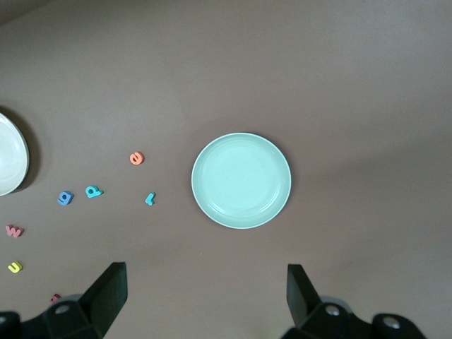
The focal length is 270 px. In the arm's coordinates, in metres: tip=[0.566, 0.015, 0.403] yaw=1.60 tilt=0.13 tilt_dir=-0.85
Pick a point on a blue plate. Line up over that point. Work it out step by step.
Blue plate: at (241, 174)
Where the gripper would land: (239, 161)
Error right in the image: about 0.002 m
Error up in the image: about -0.029 m
Image right, in the arm's axes = (cos(yaw), sin(yaw)) = (cos(1.60), sin(1.60)) = (-0.029, 1.000)
Image up, in the arm's axes = (-sin(yaw), cos(yaw)) = (-1.000, -0.029)
Move = error right * image right + error up * image up = 0.002 * (-0.029, 1.000) + (-0.029) * (-1.000, -0.029) = (0.029, 0.003) m
Target = tip + move = (0.566, 0.015) + (0.029, 0.003) = (0.595, 0.018) m
Length of the move = sqrt(0.029^2 + 0.003^2) = 0.029 m
Already lined up (within 0.02 m)? 0.029 >= 0.02, so no
